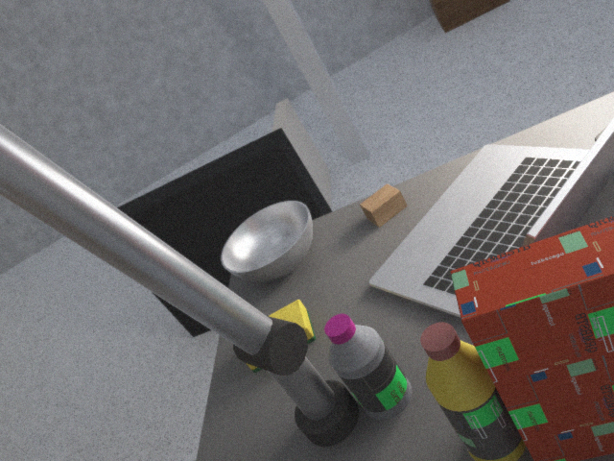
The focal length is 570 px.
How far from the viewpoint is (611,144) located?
1.851 feet

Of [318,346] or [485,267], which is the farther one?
[318,346]

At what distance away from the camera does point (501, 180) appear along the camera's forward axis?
0.826 metres

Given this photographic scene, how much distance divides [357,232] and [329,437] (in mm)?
376

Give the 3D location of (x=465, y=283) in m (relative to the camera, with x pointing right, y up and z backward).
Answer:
(0.120, -0.040, -0.430)

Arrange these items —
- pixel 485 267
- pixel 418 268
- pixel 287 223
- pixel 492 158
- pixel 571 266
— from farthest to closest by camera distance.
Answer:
pixel 287 223 > pixel 492 158 > pixel 418 268 > pixel 485 267 > pixel 571 266

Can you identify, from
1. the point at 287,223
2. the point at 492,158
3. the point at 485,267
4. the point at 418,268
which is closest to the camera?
the point at 485,267

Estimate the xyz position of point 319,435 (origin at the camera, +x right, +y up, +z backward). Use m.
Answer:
(0.014, -0.225, -0.626)

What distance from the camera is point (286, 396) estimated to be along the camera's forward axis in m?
0.733

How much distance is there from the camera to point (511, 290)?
404mm

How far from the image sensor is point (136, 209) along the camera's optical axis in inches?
82.71

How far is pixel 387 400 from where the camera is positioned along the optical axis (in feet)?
2.017

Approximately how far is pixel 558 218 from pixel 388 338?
27.4 centimetres

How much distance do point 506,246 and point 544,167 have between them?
0.509ft

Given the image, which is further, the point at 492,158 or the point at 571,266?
the point at 492,158

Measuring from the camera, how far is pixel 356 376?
1.937 ft

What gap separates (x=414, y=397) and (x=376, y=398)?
0.053 metres

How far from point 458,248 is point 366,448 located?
29.1 centimetres

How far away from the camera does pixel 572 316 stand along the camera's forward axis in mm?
397

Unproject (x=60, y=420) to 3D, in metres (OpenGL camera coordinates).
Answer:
(-1.074, -0.827, -2.489)

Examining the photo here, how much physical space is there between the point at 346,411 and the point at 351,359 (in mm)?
81

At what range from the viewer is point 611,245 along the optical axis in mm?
391
